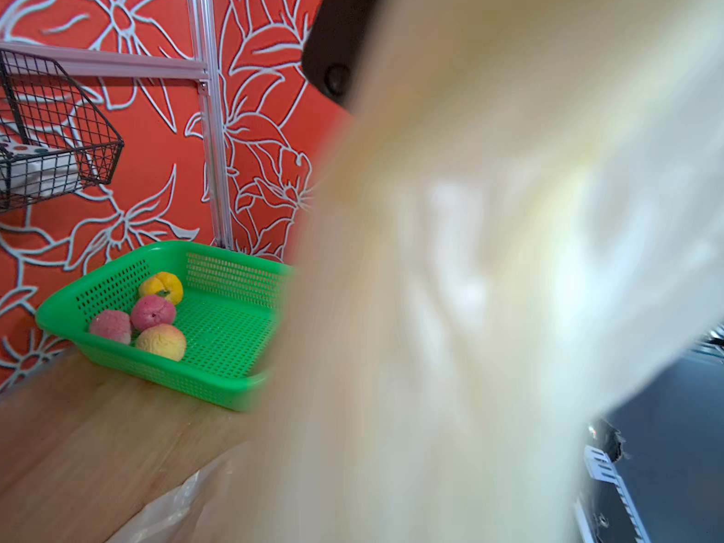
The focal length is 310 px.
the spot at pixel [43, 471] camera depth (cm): 35.5
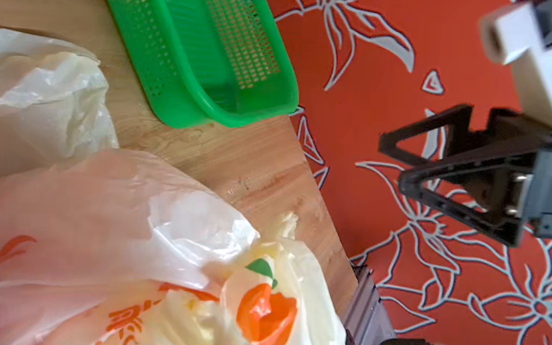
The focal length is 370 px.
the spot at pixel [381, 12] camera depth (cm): 72.6
